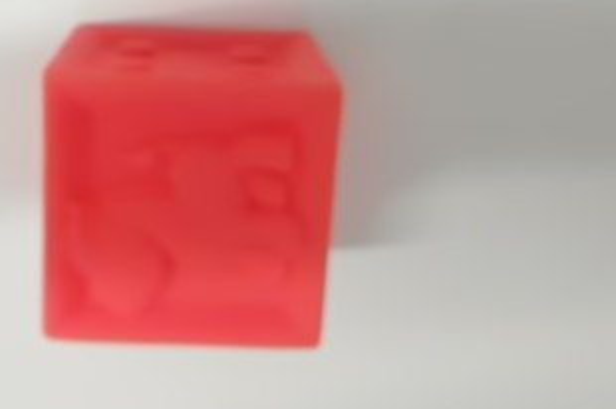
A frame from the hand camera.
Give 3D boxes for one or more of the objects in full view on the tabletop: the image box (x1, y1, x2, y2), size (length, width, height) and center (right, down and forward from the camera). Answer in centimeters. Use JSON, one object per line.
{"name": "red cube", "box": [44, 26, 342, 347], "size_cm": [5.4, 5.2, 5.6], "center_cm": [-2.5, -0.8, 20.9]}

